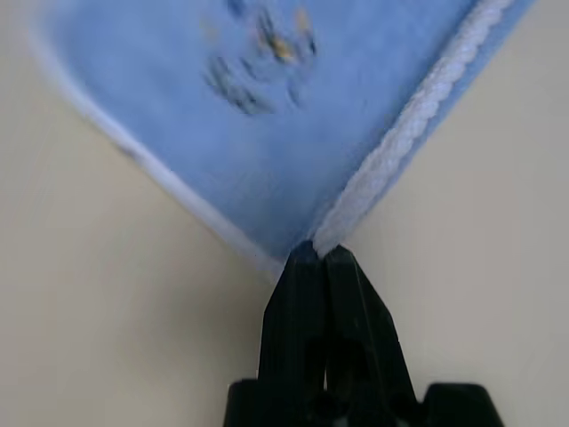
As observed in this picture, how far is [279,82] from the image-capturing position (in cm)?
15.6

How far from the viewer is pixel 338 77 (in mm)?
151

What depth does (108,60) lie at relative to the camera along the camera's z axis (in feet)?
0.572

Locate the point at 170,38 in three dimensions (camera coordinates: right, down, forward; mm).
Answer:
(-56, -86, 169)

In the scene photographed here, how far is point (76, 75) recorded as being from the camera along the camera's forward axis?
177 millimetres

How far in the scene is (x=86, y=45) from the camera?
178mm

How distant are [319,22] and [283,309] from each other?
0.132 meters

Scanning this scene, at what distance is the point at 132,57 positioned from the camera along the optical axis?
0.564 feet

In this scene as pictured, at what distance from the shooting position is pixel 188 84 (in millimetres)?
164

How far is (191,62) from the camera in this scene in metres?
0.165

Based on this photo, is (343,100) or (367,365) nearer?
(367,365)

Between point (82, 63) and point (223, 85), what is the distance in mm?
79

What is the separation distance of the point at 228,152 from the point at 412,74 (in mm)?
84

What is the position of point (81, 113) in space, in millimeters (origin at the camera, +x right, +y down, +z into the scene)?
(-100, -50, 172)

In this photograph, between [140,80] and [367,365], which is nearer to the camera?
[367,365]

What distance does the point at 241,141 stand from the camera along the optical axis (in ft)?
0.506

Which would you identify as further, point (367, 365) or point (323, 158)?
point (323, 158)

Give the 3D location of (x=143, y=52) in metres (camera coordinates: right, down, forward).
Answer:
(-0.069, -0.080, 0.171)

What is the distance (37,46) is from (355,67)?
16.7cm

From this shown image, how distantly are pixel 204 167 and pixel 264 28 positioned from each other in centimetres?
7.1
